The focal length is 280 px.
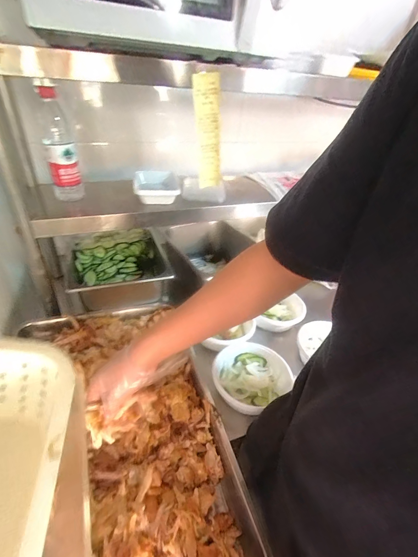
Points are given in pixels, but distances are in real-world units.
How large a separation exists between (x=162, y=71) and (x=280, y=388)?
676 millimetres

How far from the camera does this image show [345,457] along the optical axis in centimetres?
23.1

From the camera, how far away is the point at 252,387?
0.622m

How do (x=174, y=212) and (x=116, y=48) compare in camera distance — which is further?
(x=174, y=212)

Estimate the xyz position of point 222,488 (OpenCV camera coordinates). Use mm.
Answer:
(23, 367, 483)

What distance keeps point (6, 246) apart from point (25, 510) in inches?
36.65

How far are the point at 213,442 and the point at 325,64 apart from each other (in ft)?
2.822

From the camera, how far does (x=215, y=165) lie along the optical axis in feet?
2.214

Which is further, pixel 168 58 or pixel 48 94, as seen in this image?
pixel 48 94

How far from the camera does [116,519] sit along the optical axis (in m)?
0.393

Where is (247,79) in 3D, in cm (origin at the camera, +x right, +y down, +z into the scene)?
(7.8, -40.7, 59.4)

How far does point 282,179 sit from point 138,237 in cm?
52.3

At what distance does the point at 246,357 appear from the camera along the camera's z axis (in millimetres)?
685

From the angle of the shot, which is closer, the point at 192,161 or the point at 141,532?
the point at 141,532

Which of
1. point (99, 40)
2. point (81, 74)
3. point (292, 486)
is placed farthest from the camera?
point (81, 74)

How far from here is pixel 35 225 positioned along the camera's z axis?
1.913 ft

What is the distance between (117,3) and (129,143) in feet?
1.669

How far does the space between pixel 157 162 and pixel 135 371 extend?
0.816 metres

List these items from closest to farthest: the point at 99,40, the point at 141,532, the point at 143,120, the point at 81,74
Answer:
the point at 141,532, the point at 99,40, the point at 81,74, the point at 143,120

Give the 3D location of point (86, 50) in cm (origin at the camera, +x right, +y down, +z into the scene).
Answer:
(-19.5, -36.1, 45.5)

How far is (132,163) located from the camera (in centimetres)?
97.0

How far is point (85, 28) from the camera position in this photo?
0.411 meters

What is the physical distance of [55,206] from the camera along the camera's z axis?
74.6 cm
